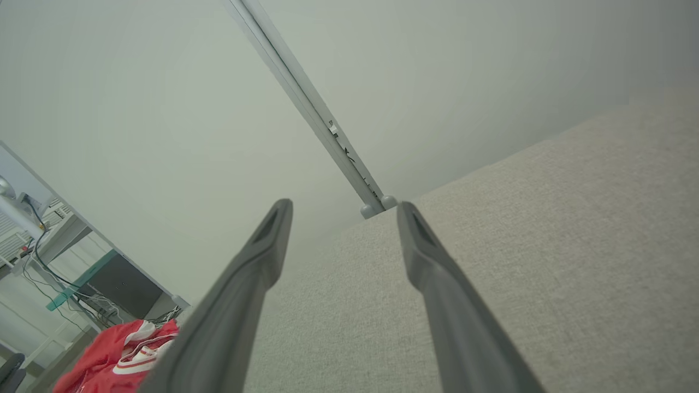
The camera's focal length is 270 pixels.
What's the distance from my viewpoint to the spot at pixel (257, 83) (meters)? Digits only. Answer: 0.672
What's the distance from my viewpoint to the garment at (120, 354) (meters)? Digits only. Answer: 0.427
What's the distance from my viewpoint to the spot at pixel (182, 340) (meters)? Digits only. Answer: 0.056
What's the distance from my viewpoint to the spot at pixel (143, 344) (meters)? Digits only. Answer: 0.460
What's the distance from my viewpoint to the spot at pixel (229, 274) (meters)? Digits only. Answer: 0.074
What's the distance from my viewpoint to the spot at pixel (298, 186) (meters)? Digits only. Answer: 0.809
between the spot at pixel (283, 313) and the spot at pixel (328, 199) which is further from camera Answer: spot at pixel (328, 199)
